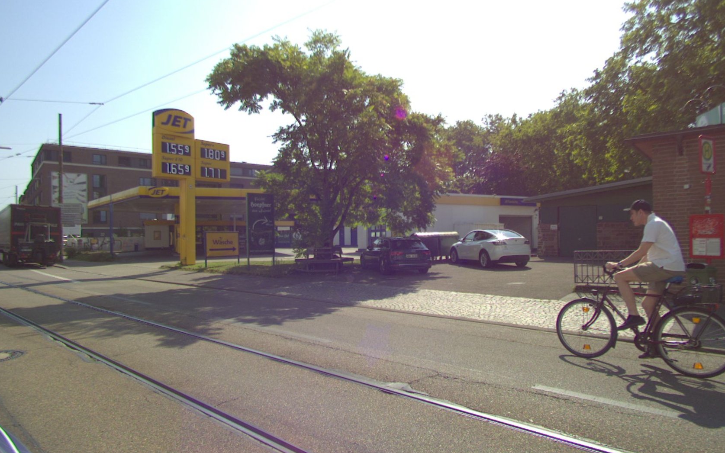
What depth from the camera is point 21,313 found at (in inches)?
365

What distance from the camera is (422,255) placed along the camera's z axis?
15.7m

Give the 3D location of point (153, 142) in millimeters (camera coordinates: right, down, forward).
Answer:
(-10546, -4096, 21729)

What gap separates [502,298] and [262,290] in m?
7.05

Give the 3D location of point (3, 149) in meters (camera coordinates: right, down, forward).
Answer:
(-25.55, -5.36, 30.55)

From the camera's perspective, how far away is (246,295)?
1205cm

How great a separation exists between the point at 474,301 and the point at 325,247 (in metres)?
8.46

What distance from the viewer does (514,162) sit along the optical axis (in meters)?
42.9

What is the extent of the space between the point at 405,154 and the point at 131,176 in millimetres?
73235

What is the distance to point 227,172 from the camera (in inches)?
955

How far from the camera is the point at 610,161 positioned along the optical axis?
26.7m

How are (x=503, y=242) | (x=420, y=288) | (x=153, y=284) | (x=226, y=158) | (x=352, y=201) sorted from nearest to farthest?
(x=420, y=288), (x=153, y=284), (x=503, y=242), (x=352, y=201), (x=226, y=158)

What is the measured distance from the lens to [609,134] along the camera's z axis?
23.6 m

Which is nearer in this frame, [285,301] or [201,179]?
[285,301]

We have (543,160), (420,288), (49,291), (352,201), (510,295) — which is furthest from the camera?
(543,160)

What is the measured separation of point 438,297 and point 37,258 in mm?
26453

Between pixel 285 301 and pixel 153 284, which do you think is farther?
pixel 153 284

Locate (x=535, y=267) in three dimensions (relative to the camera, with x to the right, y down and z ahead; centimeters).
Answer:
(728, 167, 1817)

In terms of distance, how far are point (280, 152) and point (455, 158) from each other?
25.9ft

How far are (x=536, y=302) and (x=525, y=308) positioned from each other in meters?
0.77

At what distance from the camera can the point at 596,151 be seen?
2391 cm

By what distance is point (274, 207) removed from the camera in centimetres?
1909

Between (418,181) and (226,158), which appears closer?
(418,181)
